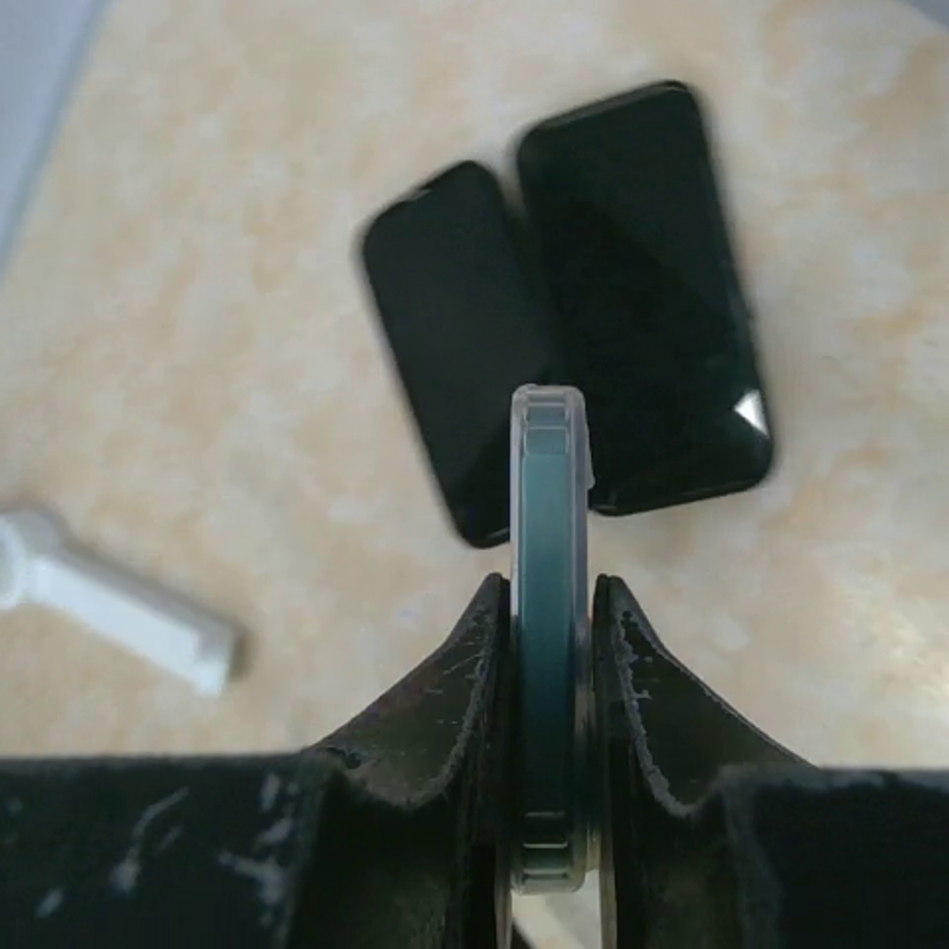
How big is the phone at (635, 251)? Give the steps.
Actual span ≈ 14.9 cm
Edge pixels: (602, 101), (691, 499)
Apparent span = √((691 − 602)² + (499 − 101)²) = 408 px
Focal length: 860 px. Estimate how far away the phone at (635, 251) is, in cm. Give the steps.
Distance = focal length × actual span ÷ apparent span = 860 × 14.9 ÷ 408 = 31.4 cm
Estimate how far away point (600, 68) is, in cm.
33.0
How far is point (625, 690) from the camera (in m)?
0.093
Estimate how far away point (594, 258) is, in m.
0.318
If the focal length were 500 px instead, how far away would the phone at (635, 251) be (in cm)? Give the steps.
Distance = focal length × actual span ÷ apparent span = 500 × 14.9 ÷ 408 = 18.3 cm
